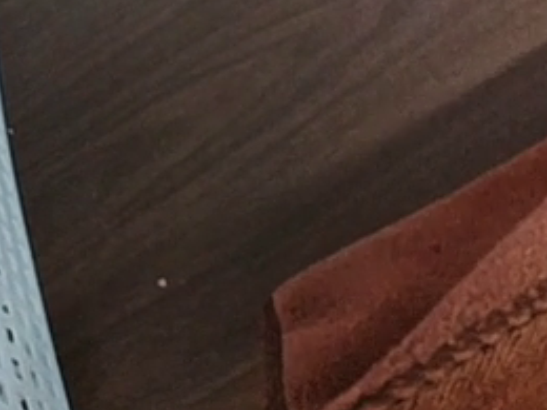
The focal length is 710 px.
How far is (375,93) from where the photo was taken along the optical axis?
0.24m

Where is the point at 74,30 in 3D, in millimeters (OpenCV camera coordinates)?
(-90, -78, 303)

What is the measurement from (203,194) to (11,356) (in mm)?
90

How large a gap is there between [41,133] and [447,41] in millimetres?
170

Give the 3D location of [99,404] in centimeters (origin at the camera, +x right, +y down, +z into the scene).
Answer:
(-6.0, 7.0, 23.5)

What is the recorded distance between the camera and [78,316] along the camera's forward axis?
25.0 cm

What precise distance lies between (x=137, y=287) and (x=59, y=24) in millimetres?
137

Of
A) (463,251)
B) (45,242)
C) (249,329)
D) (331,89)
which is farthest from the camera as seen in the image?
(45,242)

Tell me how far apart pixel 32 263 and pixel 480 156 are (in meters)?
0.17

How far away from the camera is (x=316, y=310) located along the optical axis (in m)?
0.22

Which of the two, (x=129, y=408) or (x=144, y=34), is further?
(x=144, y=34)

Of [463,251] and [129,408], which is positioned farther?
[129,408]

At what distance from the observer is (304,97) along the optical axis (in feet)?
0.82

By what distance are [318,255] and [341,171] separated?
2.9cm

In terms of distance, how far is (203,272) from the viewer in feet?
0.79

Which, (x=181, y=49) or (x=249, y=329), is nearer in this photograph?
(x=249, y=329)

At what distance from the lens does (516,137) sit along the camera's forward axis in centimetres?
21.7

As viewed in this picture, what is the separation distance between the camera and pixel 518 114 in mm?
219

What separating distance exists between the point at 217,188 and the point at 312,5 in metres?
0.08

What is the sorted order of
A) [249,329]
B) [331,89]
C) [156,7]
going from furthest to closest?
1. [156,7]
2. [331,89]
3. [249,329]

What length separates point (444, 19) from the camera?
0.24 meters

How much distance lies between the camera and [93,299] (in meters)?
0.25

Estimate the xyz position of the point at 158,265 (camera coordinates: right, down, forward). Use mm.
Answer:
(-40, 22, 246)
